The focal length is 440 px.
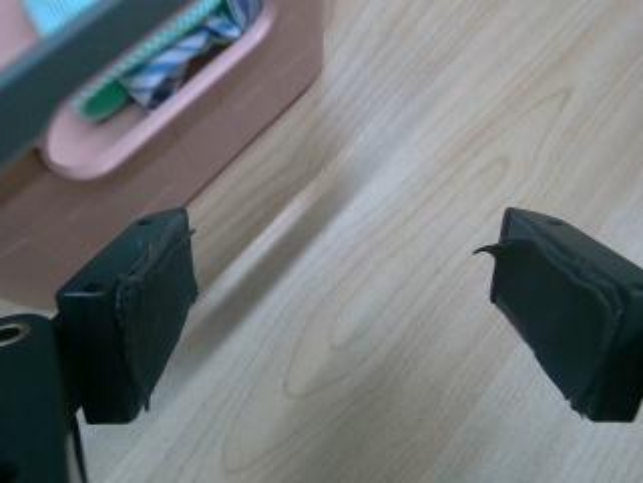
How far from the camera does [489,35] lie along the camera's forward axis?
0.21 meters

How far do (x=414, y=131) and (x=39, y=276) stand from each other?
0.15 m

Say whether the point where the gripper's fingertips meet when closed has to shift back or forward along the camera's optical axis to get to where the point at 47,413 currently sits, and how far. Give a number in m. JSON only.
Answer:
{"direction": "back", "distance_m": 0.058}

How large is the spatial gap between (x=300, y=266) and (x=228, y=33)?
11.0cm

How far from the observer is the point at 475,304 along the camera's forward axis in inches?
6.11

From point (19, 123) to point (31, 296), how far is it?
0.236 ft

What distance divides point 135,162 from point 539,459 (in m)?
0.16

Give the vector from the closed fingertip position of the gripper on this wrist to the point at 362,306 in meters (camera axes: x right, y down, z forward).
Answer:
(0.007, 0.021, 0.045)

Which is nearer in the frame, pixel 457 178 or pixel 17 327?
pixel 17 327

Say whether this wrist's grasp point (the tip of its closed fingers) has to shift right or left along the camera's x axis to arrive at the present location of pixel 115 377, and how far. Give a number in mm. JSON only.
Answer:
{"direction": "left", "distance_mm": 42}

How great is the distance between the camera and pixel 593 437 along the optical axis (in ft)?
0.45

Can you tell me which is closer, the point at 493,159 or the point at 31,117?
the point at 31,117

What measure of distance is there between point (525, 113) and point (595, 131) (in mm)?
29

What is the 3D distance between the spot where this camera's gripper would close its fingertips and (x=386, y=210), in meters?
0.07

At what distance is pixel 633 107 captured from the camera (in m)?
0.19

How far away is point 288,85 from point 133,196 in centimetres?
8.0

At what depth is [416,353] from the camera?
0.15m

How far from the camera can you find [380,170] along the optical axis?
0.18 metres

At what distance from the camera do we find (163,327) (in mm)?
87

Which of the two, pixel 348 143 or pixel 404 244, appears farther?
pixel 348 143

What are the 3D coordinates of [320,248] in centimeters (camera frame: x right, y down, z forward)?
(0.0, 0.3, 16.7)

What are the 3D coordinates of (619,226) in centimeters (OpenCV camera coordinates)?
(11.2, -0.6, 16.5)

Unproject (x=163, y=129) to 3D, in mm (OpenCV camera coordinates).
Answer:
(-50, -35, 137)

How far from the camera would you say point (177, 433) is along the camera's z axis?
0.466ft

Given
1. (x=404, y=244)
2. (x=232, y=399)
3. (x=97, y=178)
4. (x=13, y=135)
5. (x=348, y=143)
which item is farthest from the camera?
(x=348, y=143)

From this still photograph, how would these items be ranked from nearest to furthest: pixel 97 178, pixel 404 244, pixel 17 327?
pixel 17 327 → pixel 97 178 → pixel 404 244

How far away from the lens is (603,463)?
133 millimetres
